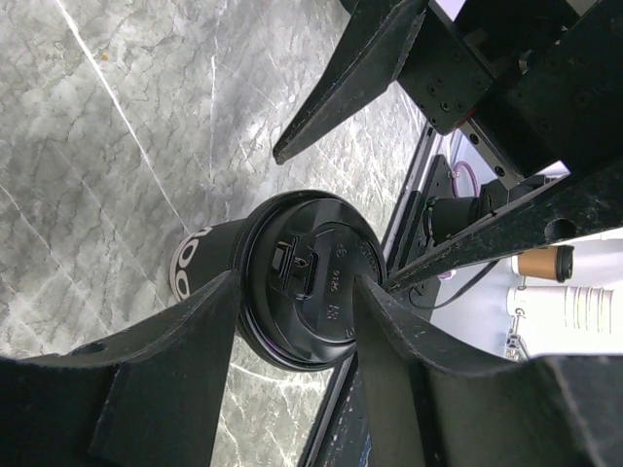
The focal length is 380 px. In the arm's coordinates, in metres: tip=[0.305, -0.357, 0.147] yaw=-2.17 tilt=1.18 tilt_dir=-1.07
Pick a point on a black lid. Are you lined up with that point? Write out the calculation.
Black lid: at (310, 252)
Going straight down, the gripper lands at: (276, 280)
Gap right in the image ~ 0.016 m
Gap up in the image ~ 0.012 m
Image right, in the arm's axes = (cos(yaw), sin(yaw)) = (cos(-2.17), sin(-2.17)) = (-0.564, -0.826)
Image up, in the arm's axes = (-sin(yaw), cos(yaw)) = (0.826, -0.564)
Move = gap right * image right + gap up * image up = 0.016 * (-0.564, -0.826) + 0.012 * (0.826, -0.564) = (0.001, -0.020) m
Goal = tip + move = (0.305, -0.357) + (0.001, -0.020) = (0.306, -0.377) m
Distance to move = sqrt(0.001**2 + (-0.020)**2) = 0.02002 m
Lined up (within 0.02 m)? 0.02002 >= 0.02, so no
